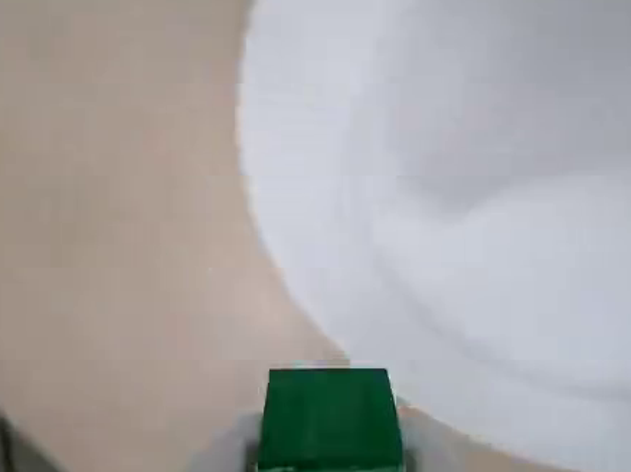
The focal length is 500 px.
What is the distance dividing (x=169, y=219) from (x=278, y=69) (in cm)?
5.9

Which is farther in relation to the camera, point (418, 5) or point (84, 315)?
point (84, 315)

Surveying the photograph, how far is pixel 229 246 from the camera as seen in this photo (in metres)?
0.154

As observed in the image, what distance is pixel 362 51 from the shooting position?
120mm

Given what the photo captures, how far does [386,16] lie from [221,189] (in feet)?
0.210

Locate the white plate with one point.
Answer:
[535, 164]

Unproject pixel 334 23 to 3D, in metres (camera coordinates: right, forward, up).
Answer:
(0.004, 0.117, 0.048)

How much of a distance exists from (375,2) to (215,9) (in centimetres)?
3.9

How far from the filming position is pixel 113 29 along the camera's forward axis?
0.429 feet

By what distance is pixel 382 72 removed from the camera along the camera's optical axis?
4.81 inches

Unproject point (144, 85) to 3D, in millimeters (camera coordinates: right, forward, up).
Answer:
(-47, 136, 42)

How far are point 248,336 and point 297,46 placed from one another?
93mm

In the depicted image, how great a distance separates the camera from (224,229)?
15.2cm

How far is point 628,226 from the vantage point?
0.413ft

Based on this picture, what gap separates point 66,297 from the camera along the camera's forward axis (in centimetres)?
17.4

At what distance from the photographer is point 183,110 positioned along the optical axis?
13.8cm

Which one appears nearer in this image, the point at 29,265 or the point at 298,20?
the point at 298,20
